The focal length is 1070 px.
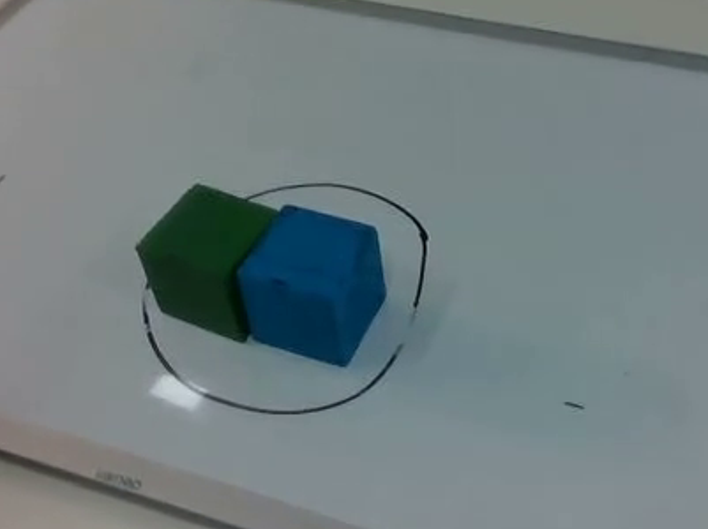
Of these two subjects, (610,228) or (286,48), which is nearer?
(610,228)

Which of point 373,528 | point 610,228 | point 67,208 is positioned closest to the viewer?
point 373,528

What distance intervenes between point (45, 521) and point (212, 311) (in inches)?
4.52

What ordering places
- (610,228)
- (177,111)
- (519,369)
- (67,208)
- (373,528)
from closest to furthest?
(373,528) → (519,369) → (610,228) → (67,208) → (177,111)

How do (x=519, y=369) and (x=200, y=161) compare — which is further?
(x=200, y=161)

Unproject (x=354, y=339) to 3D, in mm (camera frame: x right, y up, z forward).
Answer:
(0, -35, 497)

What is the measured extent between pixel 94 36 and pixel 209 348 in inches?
12.02

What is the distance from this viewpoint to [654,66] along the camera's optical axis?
2.104ft

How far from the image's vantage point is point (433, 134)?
2.024ft

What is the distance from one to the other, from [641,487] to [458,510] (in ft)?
0.250

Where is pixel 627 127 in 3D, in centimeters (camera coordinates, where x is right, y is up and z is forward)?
(15.4, 7.7, 60.2)

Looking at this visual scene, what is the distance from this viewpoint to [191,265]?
48.9 centimetres

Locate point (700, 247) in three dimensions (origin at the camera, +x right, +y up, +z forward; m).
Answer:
(0.172, 0.008, 0.529)

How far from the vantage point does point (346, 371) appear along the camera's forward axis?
497 millimetres

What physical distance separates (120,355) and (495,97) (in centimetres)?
26.7

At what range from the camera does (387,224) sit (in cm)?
56.6

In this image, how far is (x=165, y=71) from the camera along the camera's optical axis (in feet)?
2.270

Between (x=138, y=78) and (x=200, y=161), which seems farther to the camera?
(x=138, y=78)

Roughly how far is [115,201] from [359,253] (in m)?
0.183

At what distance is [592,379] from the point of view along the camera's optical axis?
1.568 feet

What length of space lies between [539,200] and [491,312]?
0.278 ft

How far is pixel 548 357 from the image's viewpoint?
0.491m

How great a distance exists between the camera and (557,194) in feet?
1.866
